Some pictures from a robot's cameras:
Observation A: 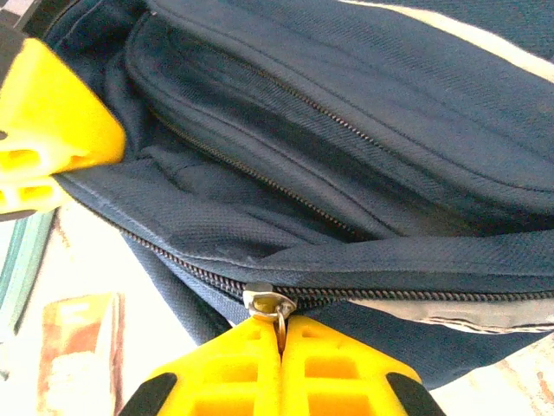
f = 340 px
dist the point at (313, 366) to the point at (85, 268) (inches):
11.1
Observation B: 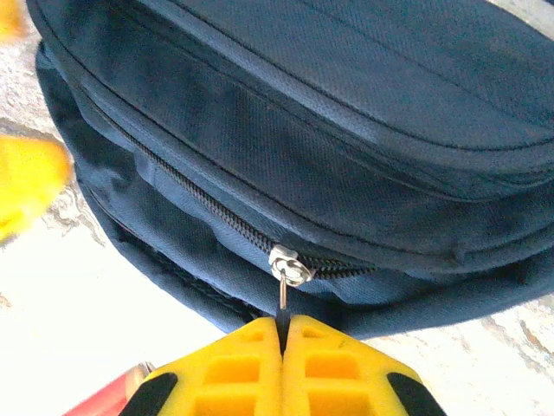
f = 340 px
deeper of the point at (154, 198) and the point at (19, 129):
point at (19, 129)
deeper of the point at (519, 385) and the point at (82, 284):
point at (82, 284)
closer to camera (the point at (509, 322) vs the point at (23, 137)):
point at (509, 322)
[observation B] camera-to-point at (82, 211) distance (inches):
10.2
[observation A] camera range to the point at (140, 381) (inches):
9.8
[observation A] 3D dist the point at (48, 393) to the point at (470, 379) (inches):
12.1
